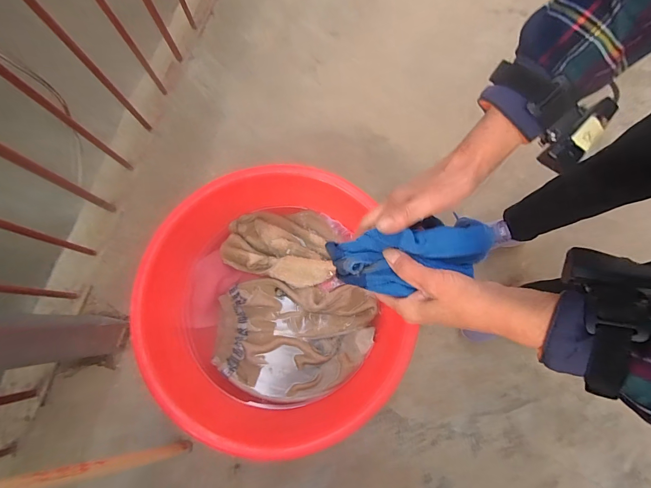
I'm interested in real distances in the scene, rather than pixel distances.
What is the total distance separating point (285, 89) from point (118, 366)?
93.8 cm

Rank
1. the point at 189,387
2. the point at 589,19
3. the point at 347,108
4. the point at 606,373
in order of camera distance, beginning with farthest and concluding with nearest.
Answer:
the point at 347,108, the point at 189,387, the point at 589,19, the point at 606,373

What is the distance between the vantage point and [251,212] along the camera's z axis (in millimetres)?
943

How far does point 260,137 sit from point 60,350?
0.72m

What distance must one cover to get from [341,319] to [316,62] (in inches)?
32.15

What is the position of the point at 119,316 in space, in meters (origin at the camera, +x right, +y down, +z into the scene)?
(-0.556, 0.195, 0.932)

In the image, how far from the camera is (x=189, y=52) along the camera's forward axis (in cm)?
103.4

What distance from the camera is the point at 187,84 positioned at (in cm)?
102.8

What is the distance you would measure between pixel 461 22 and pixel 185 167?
1010 millimetres

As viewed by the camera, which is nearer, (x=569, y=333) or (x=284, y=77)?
(x=569, y=333)

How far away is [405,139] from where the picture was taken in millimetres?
1051

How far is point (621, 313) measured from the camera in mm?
253

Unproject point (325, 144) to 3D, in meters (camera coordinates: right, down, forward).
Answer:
(0.001, -0.299, 1.042)

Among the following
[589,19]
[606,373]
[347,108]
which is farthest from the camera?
[347,108]

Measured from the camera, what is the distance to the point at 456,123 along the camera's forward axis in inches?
41.56

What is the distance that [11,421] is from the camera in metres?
0.82

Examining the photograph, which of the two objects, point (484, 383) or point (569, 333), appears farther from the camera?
point (484, 383)

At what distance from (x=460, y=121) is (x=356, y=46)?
0.41 metres

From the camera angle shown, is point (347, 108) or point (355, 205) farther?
point (347, 108)

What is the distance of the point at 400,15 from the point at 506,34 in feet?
1.16

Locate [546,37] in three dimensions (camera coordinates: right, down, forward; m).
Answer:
(0.189, -0.176, 0.296)

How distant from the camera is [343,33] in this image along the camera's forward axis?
1.14m

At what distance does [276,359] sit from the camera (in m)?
0.88
